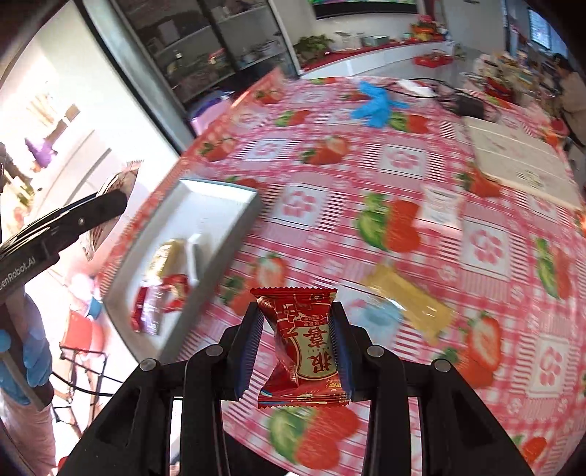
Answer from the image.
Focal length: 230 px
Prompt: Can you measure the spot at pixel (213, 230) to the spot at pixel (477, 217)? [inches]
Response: around 14.4 inches

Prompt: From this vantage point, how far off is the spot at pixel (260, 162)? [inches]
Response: around 15.1 inches

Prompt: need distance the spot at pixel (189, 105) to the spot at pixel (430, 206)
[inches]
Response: around 61.4 inches

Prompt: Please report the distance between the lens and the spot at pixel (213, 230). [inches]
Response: around 12.7 inches

